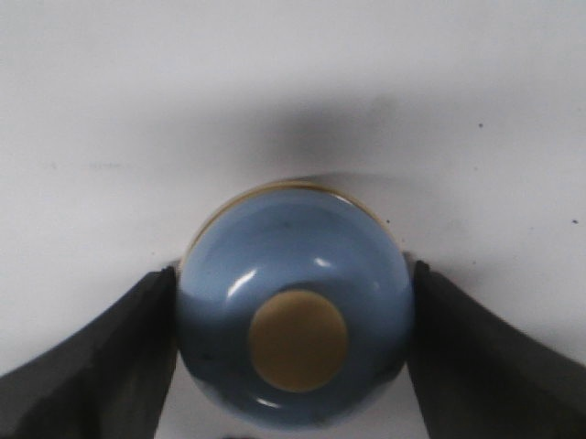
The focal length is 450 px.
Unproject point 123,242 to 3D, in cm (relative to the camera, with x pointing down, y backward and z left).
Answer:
(1.3, -13.4, 5.1)

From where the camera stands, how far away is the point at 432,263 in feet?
0.446

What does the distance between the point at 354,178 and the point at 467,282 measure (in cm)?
4.6

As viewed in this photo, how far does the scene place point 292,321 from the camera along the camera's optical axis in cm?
9.3

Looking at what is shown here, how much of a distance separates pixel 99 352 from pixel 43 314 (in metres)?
0.070

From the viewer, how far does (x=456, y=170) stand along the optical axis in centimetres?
13.6

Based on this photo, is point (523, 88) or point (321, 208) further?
point (523, 88)

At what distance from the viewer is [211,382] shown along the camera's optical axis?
0.100m

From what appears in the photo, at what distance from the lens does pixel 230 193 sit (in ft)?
0.442

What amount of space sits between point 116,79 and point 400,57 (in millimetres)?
85

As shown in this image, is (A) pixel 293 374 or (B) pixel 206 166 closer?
(A) pixel 293 374

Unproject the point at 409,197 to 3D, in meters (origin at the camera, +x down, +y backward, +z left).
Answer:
(-0.001, -0.136, -0.035)

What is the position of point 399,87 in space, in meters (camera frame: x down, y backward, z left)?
(-0.034, -0.135, -0.032)

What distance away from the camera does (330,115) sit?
13.5cm

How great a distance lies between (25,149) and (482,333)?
13.0 cm

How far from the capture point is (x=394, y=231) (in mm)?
136

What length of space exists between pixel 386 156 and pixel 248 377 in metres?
0.074

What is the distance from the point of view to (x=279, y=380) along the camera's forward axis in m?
0.093

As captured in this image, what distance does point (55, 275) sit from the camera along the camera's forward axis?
0.133 meters

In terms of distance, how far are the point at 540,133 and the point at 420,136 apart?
3.6 cm
